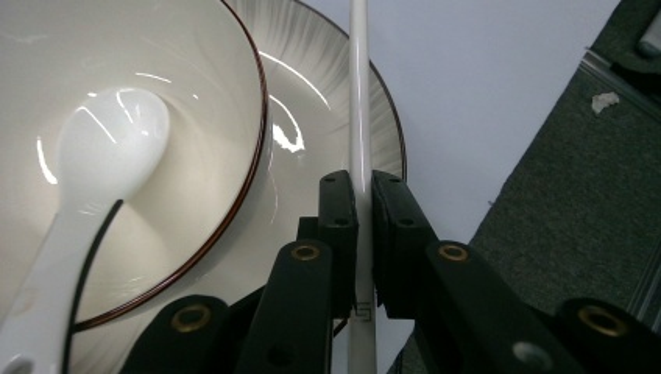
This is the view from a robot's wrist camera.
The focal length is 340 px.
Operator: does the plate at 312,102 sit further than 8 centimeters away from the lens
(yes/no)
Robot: yes
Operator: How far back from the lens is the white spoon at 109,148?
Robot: Looking through the camera, the white spoon at 109,148 is about 13.5 centimeters away.
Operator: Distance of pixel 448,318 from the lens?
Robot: In camera coordinates, pixel 448,318 has a depth of 6.0 centimeters.
